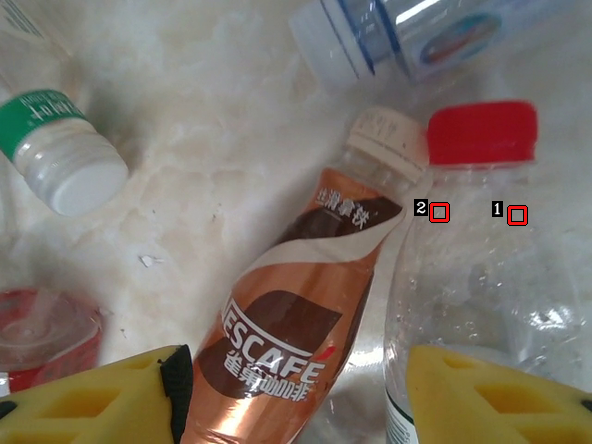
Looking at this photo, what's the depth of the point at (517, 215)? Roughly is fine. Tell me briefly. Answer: The range from the camera to the point at (517, 215) is 14 cm.
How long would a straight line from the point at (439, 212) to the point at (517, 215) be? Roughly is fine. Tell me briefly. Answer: The straight-line distance between the point at (439, 212) and the point at (517, 215) is 4 cm.
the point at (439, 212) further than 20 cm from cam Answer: no
